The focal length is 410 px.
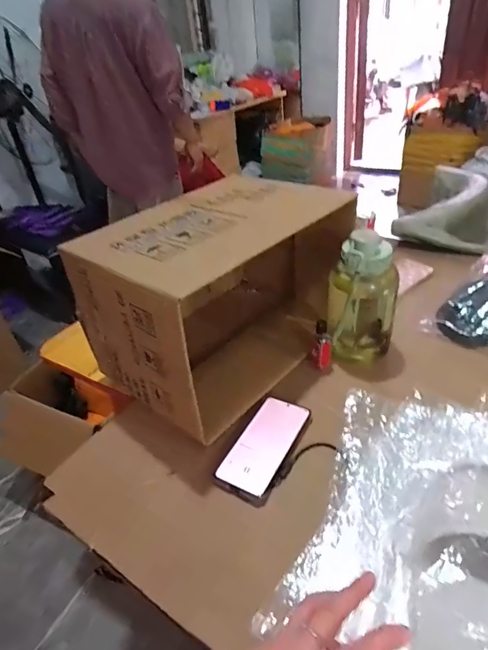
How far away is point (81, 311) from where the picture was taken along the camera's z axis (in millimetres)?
696

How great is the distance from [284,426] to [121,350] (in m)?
0.269

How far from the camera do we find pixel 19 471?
4.534 feet

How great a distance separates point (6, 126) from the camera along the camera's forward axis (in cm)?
219.0

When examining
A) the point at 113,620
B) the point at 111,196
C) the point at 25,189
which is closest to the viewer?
the point at 113,620

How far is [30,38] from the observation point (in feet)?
7.273

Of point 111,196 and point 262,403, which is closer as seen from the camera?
point 262,403

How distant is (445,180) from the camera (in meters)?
1.374

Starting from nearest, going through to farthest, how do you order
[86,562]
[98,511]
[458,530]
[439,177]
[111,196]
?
[458,530] → [98,511] → [86,562] → [439,177] → [111,196]

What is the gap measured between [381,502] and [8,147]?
248.1 centimetres

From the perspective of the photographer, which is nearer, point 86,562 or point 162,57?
point 86,562

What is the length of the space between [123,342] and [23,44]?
233.8 cm

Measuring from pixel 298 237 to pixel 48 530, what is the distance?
3.636 ft

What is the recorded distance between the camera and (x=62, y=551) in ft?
3.859

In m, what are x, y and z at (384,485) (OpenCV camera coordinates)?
(0.171, 0.196, 0.506)

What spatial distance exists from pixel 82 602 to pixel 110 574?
8.5 cm

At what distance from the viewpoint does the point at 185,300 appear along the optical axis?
48.4 centimetres

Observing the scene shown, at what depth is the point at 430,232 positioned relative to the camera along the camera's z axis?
1070 millimetres

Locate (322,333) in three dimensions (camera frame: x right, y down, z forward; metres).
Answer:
(0.132, 0.014, 0.691)

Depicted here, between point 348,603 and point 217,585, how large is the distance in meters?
0.187

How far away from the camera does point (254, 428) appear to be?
61.3 cm

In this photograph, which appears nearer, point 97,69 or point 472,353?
point 472,353

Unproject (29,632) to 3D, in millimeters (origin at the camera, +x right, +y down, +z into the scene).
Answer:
(-540, 775, 1041)
